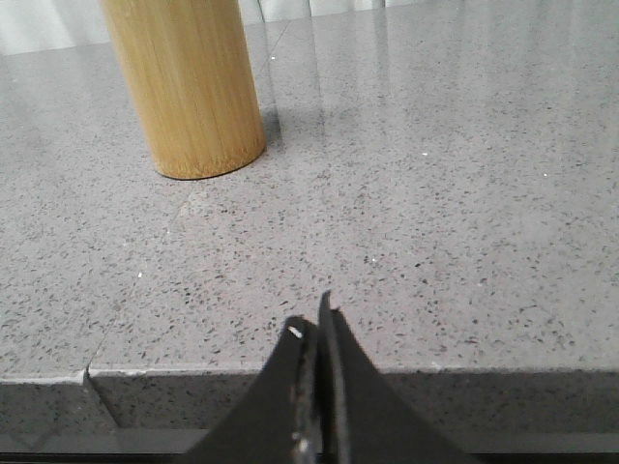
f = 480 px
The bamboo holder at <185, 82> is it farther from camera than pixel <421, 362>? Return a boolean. true
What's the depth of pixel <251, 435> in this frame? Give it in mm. Roughly 68 millimeters.
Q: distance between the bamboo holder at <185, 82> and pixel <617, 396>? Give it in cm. That's roughly 25.5 centimeters.
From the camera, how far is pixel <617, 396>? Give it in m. 0.165 meters from the camera.
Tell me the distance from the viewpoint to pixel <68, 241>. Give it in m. Somewhere near 0.274 meters.
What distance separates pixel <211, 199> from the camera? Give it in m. 0.292 meters from the camera.
